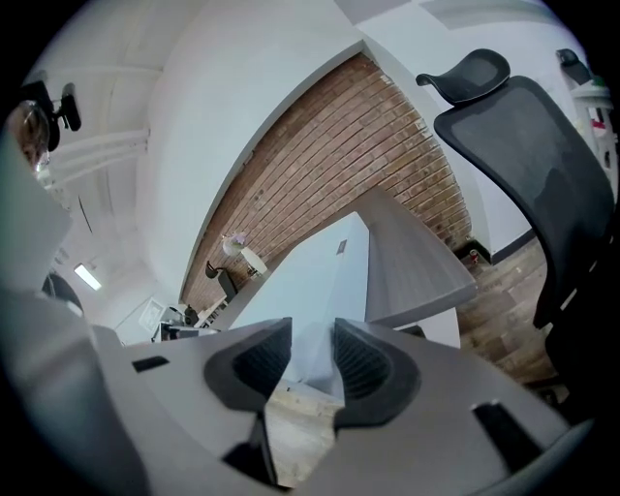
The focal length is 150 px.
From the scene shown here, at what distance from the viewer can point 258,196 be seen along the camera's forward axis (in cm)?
104.8

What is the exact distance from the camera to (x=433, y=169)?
624 millimetres

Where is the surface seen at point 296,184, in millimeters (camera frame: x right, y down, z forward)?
(-98, -430, 920)

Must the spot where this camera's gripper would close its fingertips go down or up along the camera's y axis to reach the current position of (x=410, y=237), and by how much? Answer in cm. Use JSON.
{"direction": "up", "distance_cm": 7.2}

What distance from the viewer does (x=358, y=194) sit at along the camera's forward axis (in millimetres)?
833

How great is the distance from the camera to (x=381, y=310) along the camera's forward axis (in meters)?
0.151

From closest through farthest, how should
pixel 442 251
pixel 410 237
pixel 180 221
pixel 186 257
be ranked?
1. pixel 442 251
2. pixel 410 237
3. pixel 180 221
4. pixel 186 257

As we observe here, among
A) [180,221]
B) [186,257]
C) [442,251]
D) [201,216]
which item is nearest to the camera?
[442,251]

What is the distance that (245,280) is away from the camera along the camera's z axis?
162.7cm

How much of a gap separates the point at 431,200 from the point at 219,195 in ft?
4.937

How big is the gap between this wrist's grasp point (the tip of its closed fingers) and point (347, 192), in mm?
876

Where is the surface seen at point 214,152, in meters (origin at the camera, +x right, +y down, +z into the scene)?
(-0.689, -0.687, 0.812)

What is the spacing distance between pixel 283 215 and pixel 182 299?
4522 mm

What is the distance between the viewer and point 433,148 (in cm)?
57.2

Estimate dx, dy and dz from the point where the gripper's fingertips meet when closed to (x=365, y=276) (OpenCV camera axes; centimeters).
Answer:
(8.6, -1.3, 9.8)

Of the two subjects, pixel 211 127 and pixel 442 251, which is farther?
pixel 211 127

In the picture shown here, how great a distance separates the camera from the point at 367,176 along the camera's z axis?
30.35 inches

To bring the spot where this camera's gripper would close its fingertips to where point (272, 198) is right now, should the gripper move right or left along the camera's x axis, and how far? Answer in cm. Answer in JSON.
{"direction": "left", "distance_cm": 27.9}

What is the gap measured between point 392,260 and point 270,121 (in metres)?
0.973

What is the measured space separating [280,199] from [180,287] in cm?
306.1

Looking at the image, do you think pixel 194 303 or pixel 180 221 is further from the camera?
pixel 194 303

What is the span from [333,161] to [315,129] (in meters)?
0.225

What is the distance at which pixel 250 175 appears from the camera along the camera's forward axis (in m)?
0.981

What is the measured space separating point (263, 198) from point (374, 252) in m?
1.006

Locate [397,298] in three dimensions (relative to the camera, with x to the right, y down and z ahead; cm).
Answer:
(9.8, 5.7, 14.8)

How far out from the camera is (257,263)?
98.0 centimetres

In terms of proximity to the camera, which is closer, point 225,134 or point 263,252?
point 225,134
